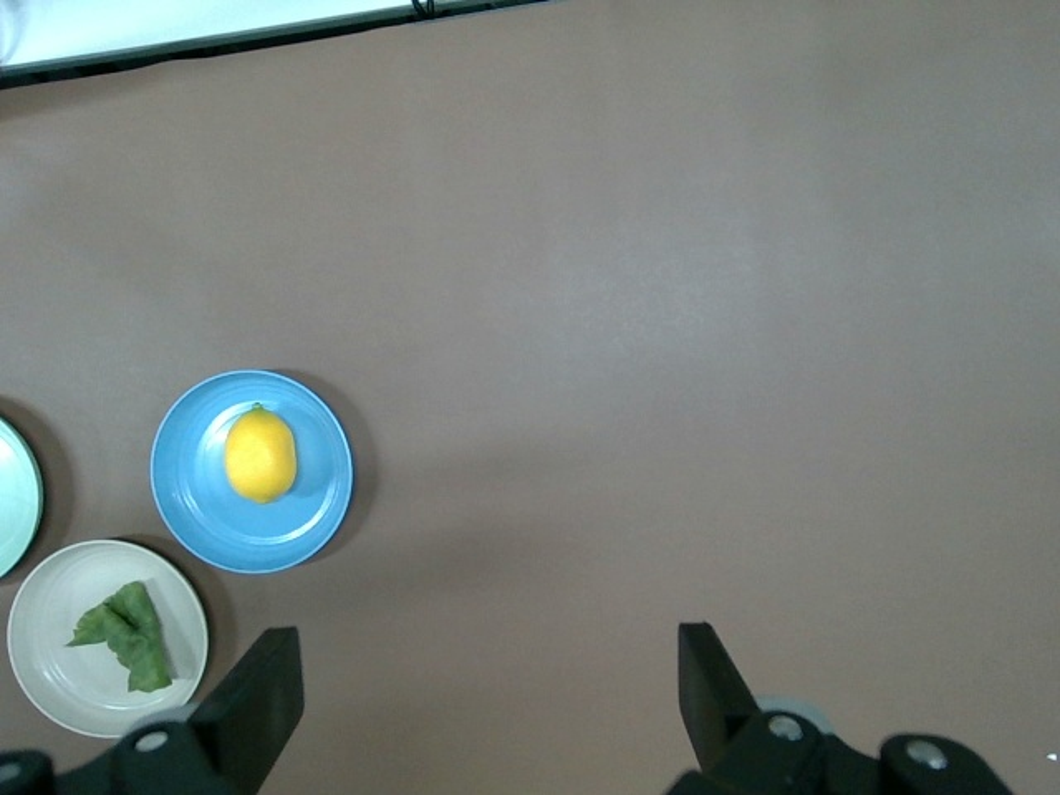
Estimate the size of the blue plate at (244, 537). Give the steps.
Physical size ≈ 19.7 cm
Edge pixels: (151, 472), (353, 472)
Size in the image = 353 − 151 = 202 px
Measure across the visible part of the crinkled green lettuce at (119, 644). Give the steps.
Physical size ≈ 9.6 cm
Edge pixels: (100, 605), (143, 691)
Size in the image = √((143 − 100)² + (691 − 605)²) = 96 px
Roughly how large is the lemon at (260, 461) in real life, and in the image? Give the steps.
Physical size ≈ 9.1 cm
Edge pixels: (260, 404), (260, 502)
Size in the image = 502 − 404 = 98 px
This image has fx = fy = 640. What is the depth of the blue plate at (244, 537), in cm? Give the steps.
Depth = focal length × physical size ÷ size in the image = 640 × 19.7 ÷ 202 = 62.4 cm
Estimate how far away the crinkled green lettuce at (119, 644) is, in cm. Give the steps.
Depth = focal length × physical size ÷ size in the image = 640 × 9.6 ÷ 96 = 64.0 cm
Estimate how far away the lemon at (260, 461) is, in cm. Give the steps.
Depth = focal length × physical size ÷ size in the image = 640 × 9.1 ÷ 98 = 59.4 cm
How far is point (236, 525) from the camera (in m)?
0.635
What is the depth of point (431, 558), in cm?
64.0
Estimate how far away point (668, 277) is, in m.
0.619
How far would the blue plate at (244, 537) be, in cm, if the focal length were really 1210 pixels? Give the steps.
Depth = focal length × physical size ÷ size in the image = 1210 × 19.7 ÷ 202 = 118.0 cm
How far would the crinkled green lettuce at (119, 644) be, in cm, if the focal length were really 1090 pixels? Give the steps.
Depth = focal length × physical size ÷ size in the image = 1090 × 9.6 ÷ 96 = 109.0 cm
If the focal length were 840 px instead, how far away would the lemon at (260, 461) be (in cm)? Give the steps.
Depth = focal length × physical size ÷ size in the image = 840 × 9.1 ÷ 98 = 78.0 cm
